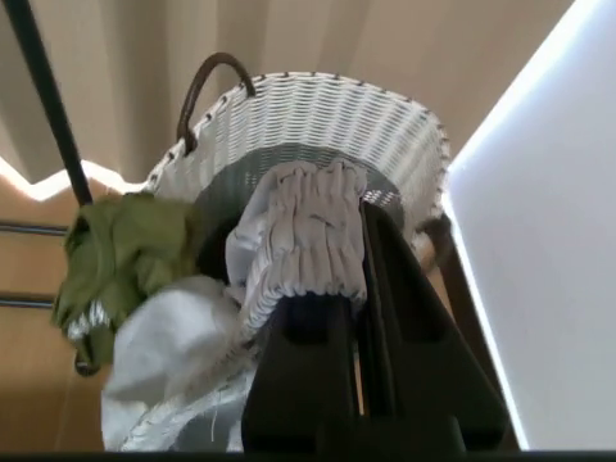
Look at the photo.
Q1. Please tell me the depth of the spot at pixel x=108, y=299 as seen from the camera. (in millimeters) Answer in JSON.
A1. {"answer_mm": 366}

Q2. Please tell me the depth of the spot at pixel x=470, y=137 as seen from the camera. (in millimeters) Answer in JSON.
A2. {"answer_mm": 970}

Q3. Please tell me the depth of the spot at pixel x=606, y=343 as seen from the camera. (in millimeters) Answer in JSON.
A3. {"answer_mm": 630}

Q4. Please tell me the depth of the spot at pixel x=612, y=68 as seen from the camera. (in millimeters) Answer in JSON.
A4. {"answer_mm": 619}

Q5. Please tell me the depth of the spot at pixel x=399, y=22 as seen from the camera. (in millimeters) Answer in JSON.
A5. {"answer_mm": 705}

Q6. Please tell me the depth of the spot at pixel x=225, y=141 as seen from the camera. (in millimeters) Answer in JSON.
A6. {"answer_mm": 606}

